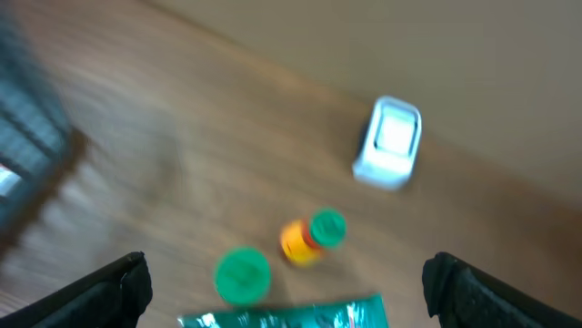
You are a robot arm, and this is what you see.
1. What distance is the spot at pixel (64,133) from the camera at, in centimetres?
40.1
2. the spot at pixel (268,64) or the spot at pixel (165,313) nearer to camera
spot at pixel (165,313)
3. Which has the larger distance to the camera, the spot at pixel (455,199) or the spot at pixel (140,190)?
spot at pixel (455,199)
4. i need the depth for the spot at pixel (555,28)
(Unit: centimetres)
37.9
